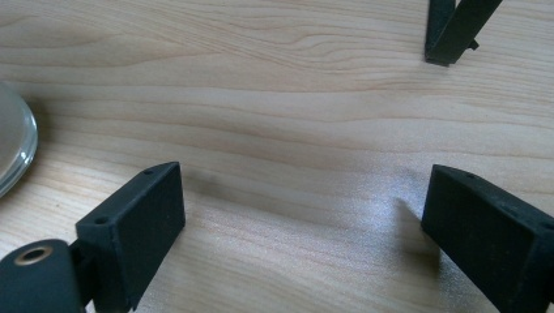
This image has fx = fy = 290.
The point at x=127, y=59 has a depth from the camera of 0.14 metres.
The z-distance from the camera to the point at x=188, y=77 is 0.14 metres.
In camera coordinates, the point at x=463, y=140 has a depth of 0.12 metres.
